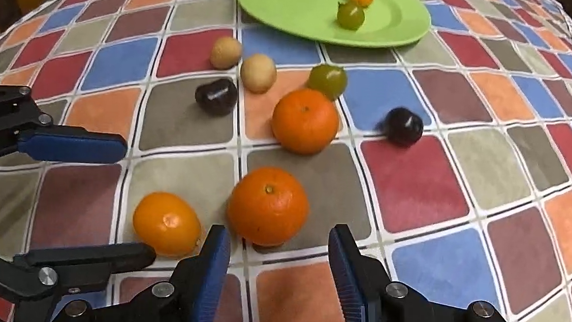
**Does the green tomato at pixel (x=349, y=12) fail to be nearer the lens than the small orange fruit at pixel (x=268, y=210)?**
yes

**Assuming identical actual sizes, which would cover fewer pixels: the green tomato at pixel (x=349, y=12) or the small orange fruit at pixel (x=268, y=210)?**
the green tomato

